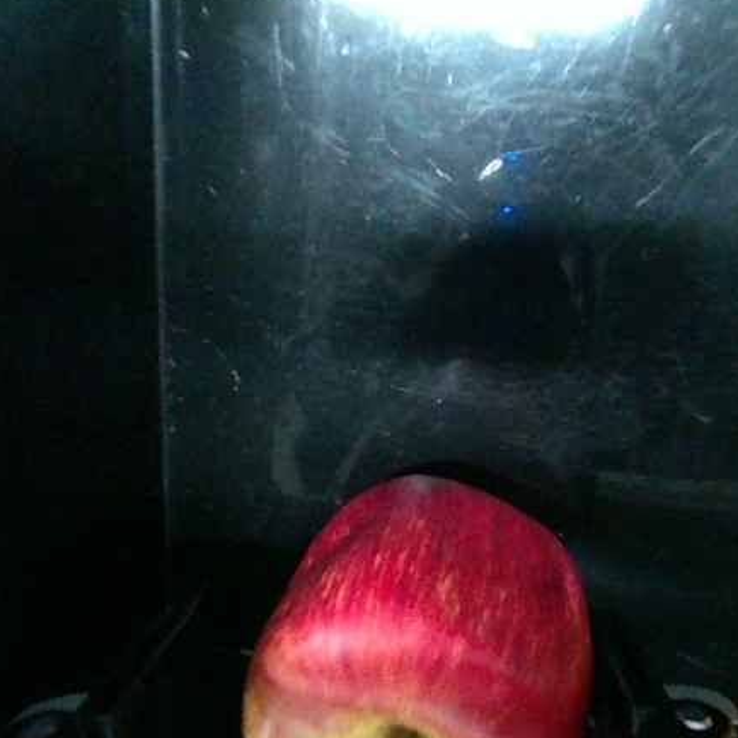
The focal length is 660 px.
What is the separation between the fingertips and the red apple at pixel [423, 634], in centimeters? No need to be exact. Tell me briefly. I estimate 6 cm.
